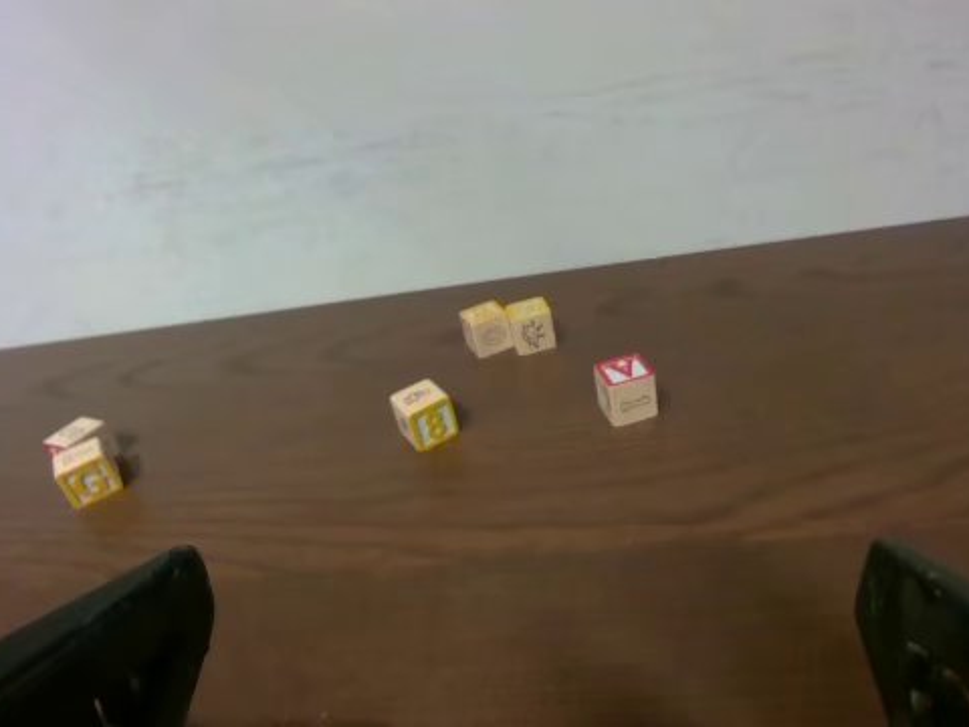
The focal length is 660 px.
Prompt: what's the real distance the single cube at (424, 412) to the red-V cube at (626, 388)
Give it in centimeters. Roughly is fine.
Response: 12

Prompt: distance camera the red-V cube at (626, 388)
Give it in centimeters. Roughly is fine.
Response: 39

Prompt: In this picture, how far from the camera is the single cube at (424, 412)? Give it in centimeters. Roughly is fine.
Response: 40

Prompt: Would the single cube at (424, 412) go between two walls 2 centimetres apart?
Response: No.

